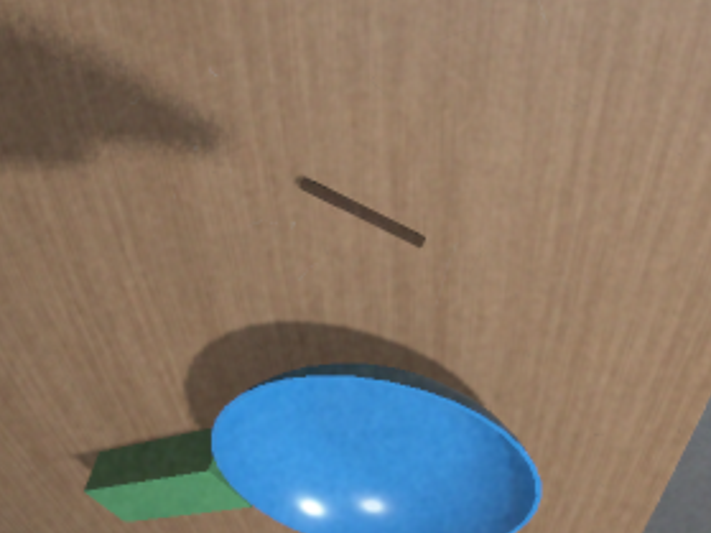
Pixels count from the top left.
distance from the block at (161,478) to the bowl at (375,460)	14.1 centimeters.
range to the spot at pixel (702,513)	196.1 centimeters.
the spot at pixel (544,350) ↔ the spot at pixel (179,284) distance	18.8 centimeters.
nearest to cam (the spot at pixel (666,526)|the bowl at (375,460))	The bowl at (375,460).
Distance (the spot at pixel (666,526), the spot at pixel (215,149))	217.6 centimeters.
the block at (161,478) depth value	45.8 centimeters.
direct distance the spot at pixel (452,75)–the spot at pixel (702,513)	212.4 centimeters.
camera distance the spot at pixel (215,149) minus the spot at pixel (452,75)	4.7 centimeters.
